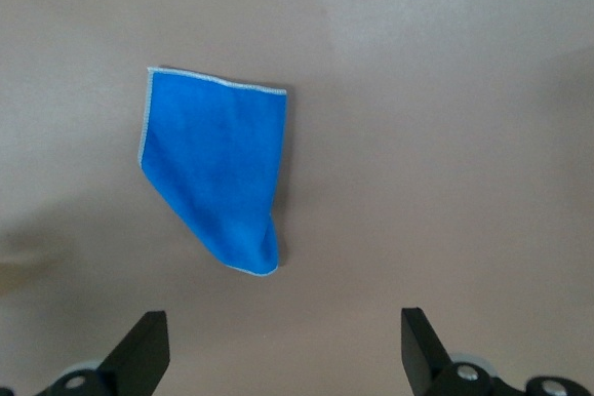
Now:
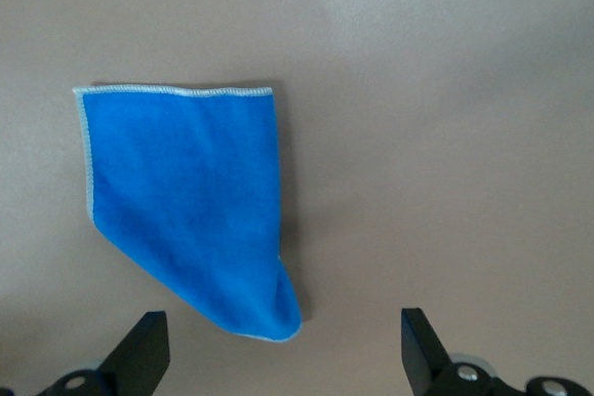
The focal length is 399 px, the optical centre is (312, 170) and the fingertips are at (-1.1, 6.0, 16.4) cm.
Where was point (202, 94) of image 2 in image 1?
[238, 87]
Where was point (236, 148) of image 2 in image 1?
[254, 128]
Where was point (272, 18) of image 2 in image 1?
[294, 43]
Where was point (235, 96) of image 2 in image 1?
[260, 92]
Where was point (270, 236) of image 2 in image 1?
[267, 194]
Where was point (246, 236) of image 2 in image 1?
[250, 192]
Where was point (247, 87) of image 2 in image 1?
[270, 87]
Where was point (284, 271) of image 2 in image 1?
[272, 224]
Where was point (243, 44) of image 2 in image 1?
[272, 57]
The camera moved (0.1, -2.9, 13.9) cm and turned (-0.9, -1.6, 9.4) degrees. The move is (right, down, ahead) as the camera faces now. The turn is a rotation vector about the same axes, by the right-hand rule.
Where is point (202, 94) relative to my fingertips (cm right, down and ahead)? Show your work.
Match in image 1: (238, 87)
Lens distortion: small
Without the rotation = (238, 87) rotated by (0.9, 1.6, -9.4) degrees = (236, 93)
Parallax in x = 236 − 202 = 34 px
Pixels from centre = 236 − 312 = -76 px
Depth = (focal length × move right − pixels from centre × move ahead) / parallax = (399 × 0.1 − (-76) × 13.9) / 34 = (39.9 − (-1056.4)) / 34 = 1096.3 / 34 = 32.2 cm
Right of the camera = (x − centre x) × depth / focal length = (202 − 312) × 32.2 / 399 = -8.9 cm
Down from the camera = (y − centre y) × depth / focal length = (94 − 170) × 32.2 / 399 = -6.1 cm
Offset = (right, down, depth) − fingertips = (-8.9, -6.1, 32.2) − (-1.1, 6.0, 16.4) = (-7.8, -12.1, 15.8) cm
If I closed now, would that point be between the fingertips? no
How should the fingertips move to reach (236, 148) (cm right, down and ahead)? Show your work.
Match in image 1: (254, 128)
Lens distortion: small
Without the rotation = (254, 128) rotated by (0.9, 1.6, -9.4) degrees = (259, 131)
Parallax in x = 259 − 236 = 23 px
Pixels from centre = 259 − 312 = -53 px
Depth = (focal length × move right − pixels from centre × move ahead) / parallax = (399 × 0.1 − (-53) × 13.9) / 23 = (39.9 − (-736.7)) / 23 = 776.6 / 23 = 33.8 cm
Right of the camera = (x − centre x) × depth / focal length = (236 − 312) × 33.8 / 399 = -6.4 cm
Down from the camera = (y − centre y) × depth / focal length = (148 − 170) × 33.8 / 399 = -1.9 cm
Offset = (right, down, depth) − fingertips = (-6.4, -1.9, 33.8) − (-1.1, 6.0, 16.4) = (-5.3, -7.9, 17.4) cm
If I closed now, would that point be between the fingertips? no
